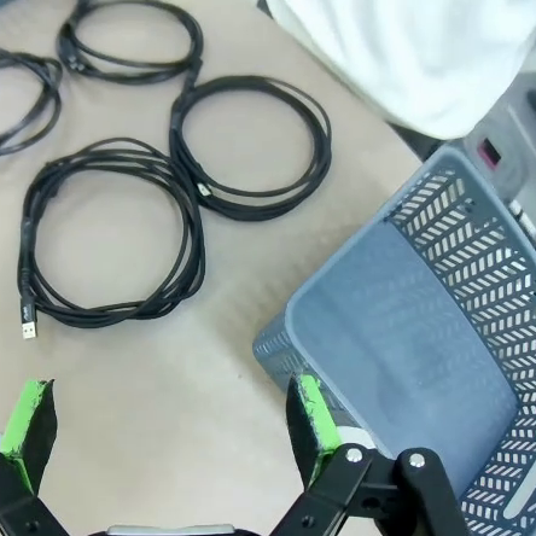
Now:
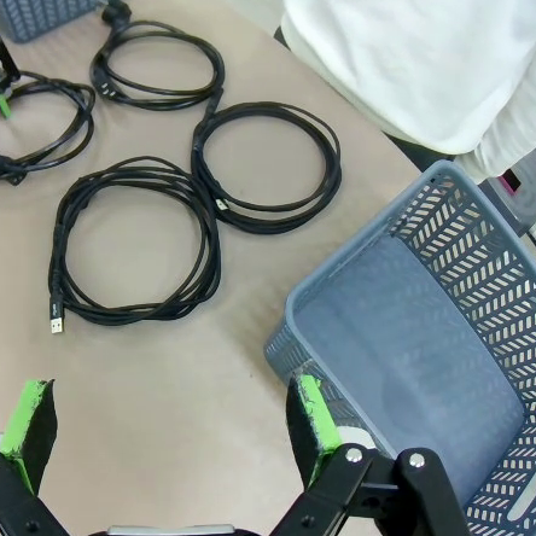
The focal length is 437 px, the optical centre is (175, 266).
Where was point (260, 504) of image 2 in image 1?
[254, 504]
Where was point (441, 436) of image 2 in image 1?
[435, 430]
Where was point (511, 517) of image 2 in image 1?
[507, 514]
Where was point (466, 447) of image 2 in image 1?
[460, 440]
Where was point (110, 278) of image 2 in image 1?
[85, 274]
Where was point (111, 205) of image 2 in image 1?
[83, 193]
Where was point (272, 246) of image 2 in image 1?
[259, 235]
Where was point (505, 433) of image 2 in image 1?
[498, 426]
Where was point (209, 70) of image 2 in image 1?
[186, 40]
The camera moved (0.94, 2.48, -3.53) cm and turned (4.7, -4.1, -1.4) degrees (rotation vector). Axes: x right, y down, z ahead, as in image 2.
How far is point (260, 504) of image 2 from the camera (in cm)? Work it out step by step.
Match in image 1: (254, 504)
Lens distortion: too large to triangulate
Depth ≈ 34.1 cm
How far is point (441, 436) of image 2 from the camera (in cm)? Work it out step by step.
Match in image 1: (435, 430)
Lens distortion: too large to triangulate
Depth ≈ 35.6 cm
